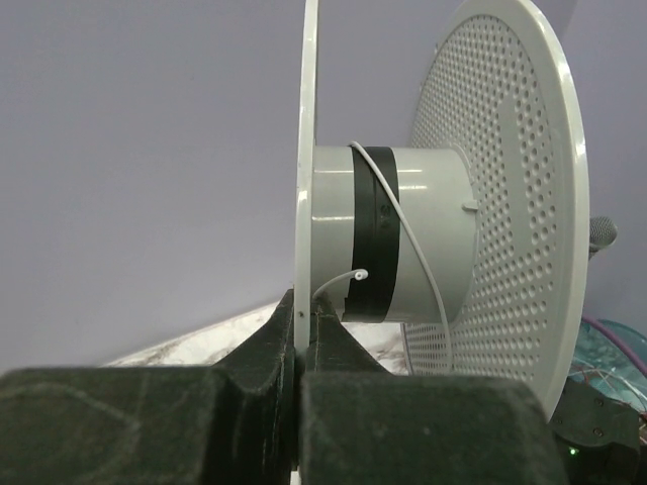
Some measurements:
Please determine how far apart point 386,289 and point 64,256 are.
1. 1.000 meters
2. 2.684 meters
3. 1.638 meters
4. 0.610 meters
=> 4
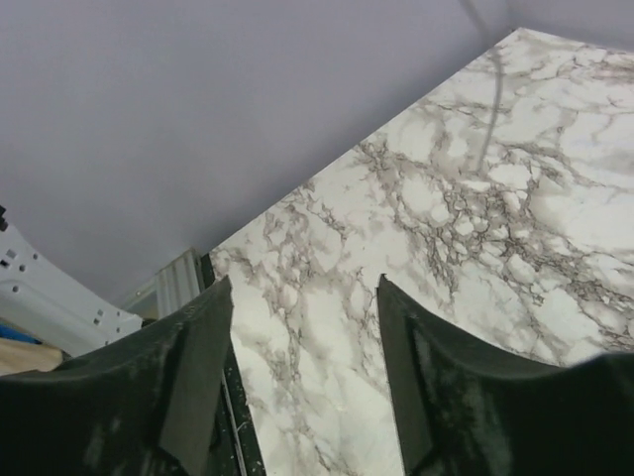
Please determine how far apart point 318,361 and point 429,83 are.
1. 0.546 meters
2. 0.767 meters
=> 1
